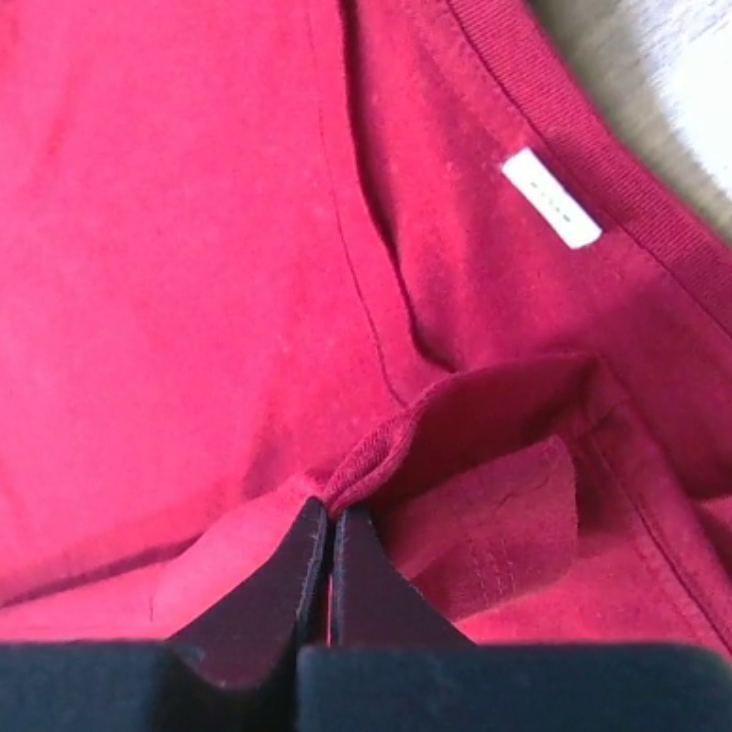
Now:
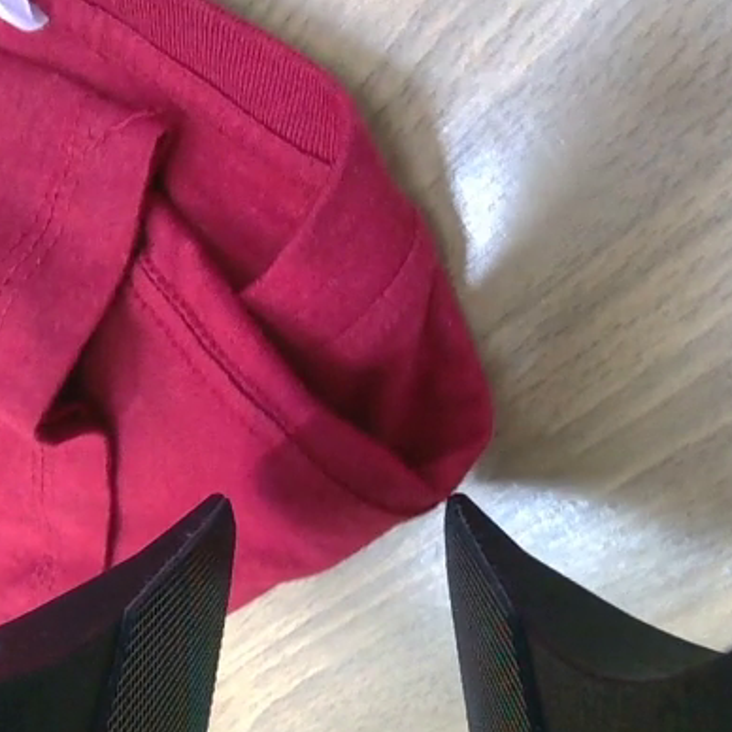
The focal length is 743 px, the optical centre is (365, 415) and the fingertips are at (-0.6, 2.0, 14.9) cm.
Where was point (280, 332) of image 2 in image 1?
[724, 539]
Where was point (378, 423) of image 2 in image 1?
out of view
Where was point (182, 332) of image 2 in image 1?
[633, 519]
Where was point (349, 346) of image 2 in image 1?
out of view
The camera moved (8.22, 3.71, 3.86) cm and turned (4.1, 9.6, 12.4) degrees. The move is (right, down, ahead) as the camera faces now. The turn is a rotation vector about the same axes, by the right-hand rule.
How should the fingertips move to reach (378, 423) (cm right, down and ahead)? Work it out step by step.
Match in image 1: out of view, so can't triangulate
Estimated depth ~ 14.8 cm
Right of the camera = (x - centre x) * depth / focal length = (378 - 365) * 14.8 / 743 = 0.3 cm
Down from the camera = (y - centre y) * depth / focal length = (423 - 415) * 14.8 / 743 = 0.2 cm
From the fingertips = (right, down, depth) - fingertips = (0.3, 0.2, 14.8) - (-0.6, 2.0, 14.9) = (0.9, -1.8, -0.1) cm
Is that point where the fingertips would close? maybe
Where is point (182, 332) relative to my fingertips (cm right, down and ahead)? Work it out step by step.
Match in image 1: (633, 519)
Lens distortion: small
Without the rotation = (633, 519) rotated by (-4.1, -9.6, -12.4) degrees = (523, 522)
Parallax in x = 523 - 182 = 341 px
Pixels from centre = 523 - 365 = 158 px
Depth = (focal length * move right - pixels from centre * move ahead) / parallax = (743 * 8.22 - 158 * 3.86) / 341 = (6107.46 - 609.88) / 341 = 5497.58 / 341 = 16.1 cm
Right of the camera = (x - centre x) * depth / focal length = (182 - 365) * 16.1 / 743 = -4.0 cm
Down from the camera = (y - centre y) * depth / focal length = (332 - 415) * 16.1 / 743 = -1.8 cm
From the fingertips = (right, down, depth) - fingertips = (-4.0, -1.8, 16.1) - (-0.6, 2.0, 14.9) = (-3.4, -3.8, 1.2) cm
Is that point where the fingertips would close? no
